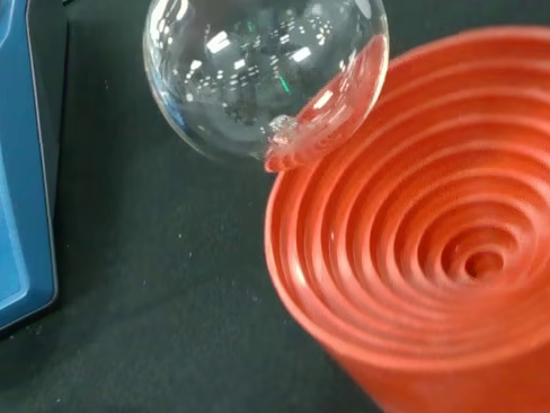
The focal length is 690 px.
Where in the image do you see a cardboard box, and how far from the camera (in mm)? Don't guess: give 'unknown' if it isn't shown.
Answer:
unknown
Say the depth of the spot at column 290, row 184. No need to be exact.
Answer:
190 mm.
How far is the spot at column 212, row 304 from where the picture was taken? No need to be exact.
Answer:
243 mm.
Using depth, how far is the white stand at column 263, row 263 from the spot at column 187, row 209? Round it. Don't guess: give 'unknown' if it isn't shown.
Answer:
unknown
Any red ribbed stand in view? Reply YES or NO.
Answer:
YES.
